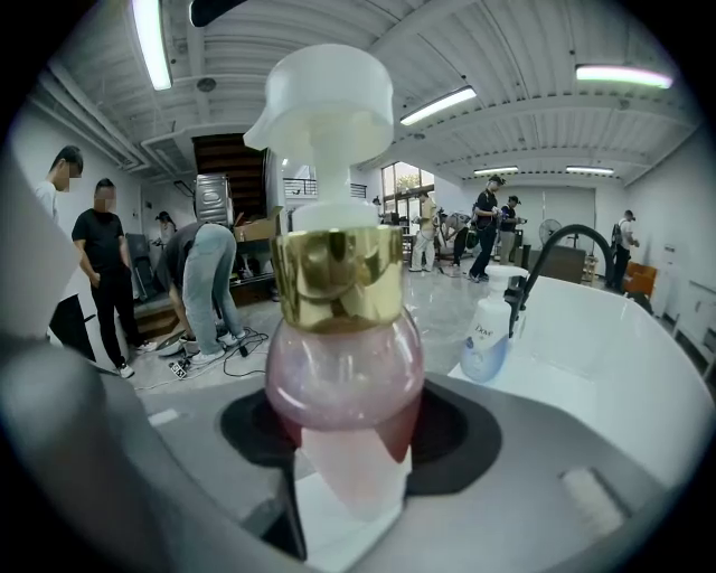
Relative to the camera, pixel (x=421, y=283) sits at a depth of 2.7 m.
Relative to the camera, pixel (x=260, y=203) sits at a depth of 3.4 m.
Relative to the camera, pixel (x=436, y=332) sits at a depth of 1.3 m.
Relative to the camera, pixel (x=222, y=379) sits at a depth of 0.9 m.
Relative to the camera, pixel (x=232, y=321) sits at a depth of 1.2 m.
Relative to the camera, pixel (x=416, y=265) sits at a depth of 3.4 m.
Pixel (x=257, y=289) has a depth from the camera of 2.4 m.
